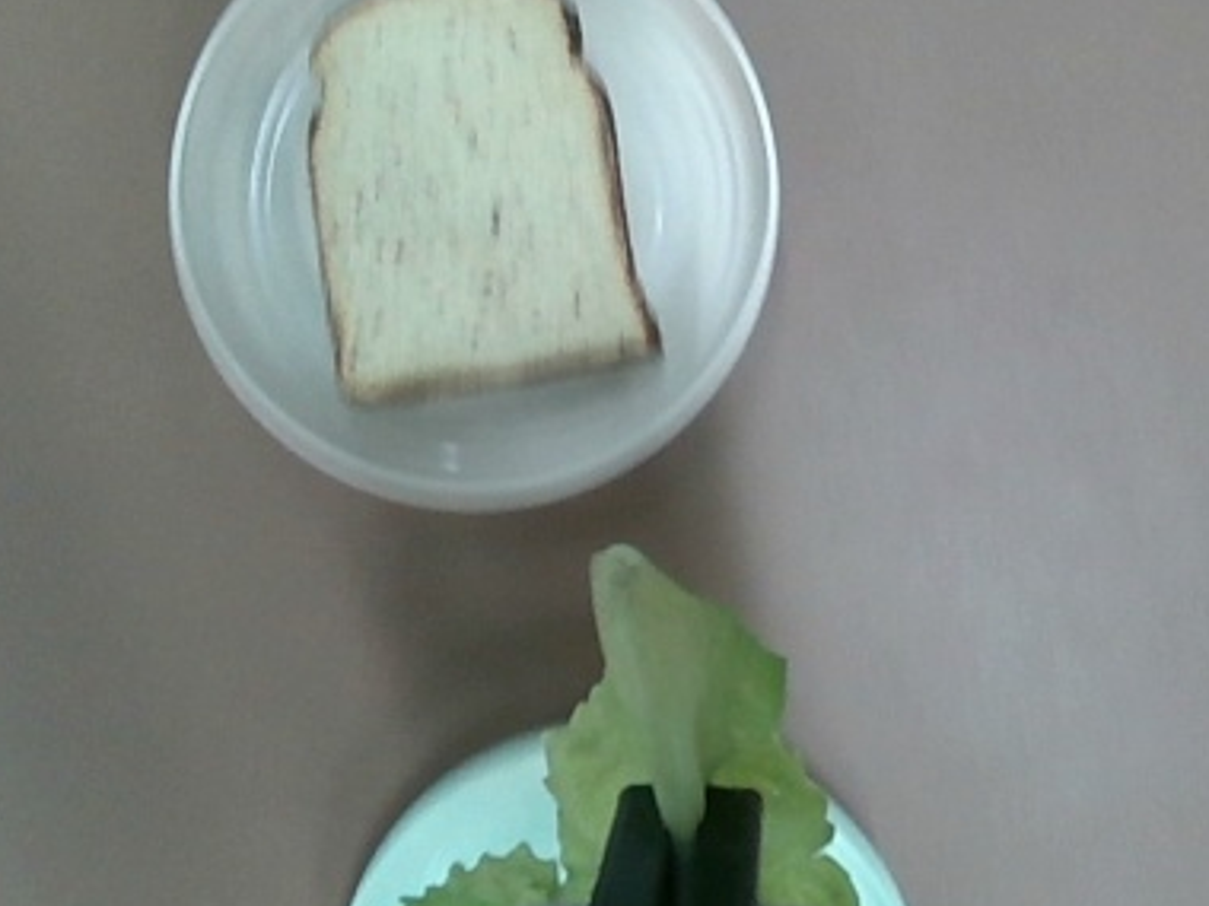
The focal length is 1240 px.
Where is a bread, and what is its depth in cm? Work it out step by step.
Position in the image: (475, 255)
Endpoints: (315, 207), (616, 154)
Apparent size = √((616 - 315)² + (207 - 154)²) = 306 px
Real size ≈ 10.1 cm
Depth = focal length × real size / apparent size = 1240 × 10.1 / 306 = 40.9 cm
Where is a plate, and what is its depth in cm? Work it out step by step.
Position in the image: (526, 446)
Endpoints: (170, 195), (777, 195)
Apparent size = 777 - 170 = 607 px
Real size ≈ 19.9 cm
Depth = focal length × real size / apparent size = 1240 × 19.9 / 607 = 40.7 cm
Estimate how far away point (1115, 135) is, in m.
0.419
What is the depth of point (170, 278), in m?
0.425
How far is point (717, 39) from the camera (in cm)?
39.7
